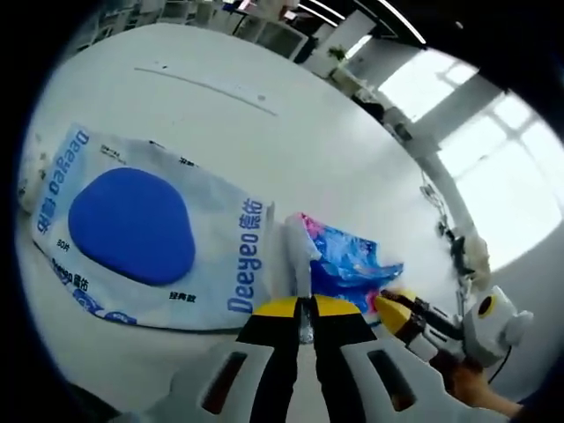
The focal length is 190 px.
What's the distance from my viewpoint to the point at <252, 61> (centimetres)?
36.5

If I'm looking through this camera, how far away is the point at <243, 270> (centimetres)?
11.5

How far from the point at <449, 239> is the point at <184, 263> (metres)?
0.973

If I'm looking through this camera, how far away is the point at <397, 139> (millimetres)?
1855

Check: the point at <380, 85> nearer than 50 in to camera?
no

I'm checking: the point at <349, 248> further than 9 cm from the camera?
yes

